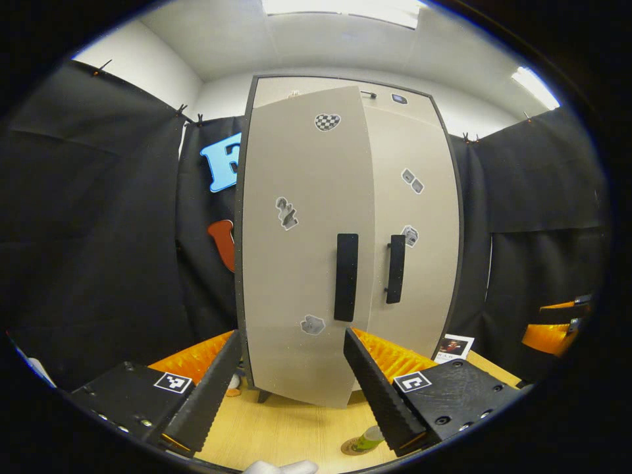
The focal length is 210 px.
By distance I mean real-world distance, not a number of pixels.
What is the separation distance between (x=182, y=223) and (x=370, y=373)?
3.684 ft

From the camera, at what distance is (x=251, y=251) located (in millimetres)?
389

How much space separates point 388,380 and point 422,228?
1.172 ft

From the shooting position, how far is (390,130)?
34.2 centimetres

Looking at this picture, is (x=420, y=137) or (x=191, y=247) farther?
(x=191, y=247)

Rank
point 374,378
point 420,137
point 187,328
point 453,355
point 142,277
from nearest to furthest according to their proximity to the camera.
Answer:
point 374,378, point 420,137, point 453,355, point 142,277, point 187,328

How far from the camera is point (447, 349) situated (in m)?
0.559

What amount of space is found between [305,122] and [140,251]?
856 millimetres

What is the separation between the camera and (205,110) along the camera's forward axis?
47.92 inches

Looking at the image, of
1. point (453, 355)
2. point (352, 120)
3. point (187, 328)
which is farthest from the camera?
point (187, 328)

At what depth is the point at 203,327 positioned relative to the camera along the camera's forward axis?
100.6cm

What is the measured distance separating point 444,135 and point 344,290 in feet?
1.584

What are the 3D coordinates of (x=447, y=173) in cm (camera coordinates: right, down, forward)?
(29.6, -16.0, 38.9)

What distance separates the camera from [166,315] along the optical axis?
78.4 cm

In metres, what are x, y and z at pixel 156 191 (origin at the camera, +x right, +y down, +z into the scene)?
(-0.729, -0.248, 0.758)

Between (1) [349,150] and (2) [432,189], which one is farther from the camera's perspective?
(2) [432,189]

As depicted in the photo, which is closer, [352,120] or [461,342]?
[352,120]

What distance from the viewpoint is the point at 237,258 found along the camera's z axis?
15.79 inches

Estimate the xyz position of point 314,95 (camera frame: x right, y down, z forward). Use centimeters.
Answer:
(0.4, -31.1, 32.4)

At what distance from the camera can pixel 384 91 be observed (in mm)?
427

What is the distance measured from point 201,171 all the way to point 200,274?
2.050ft

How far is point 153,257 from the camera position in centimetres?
74.9

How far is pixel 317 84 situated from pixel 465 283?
1249 millimetres
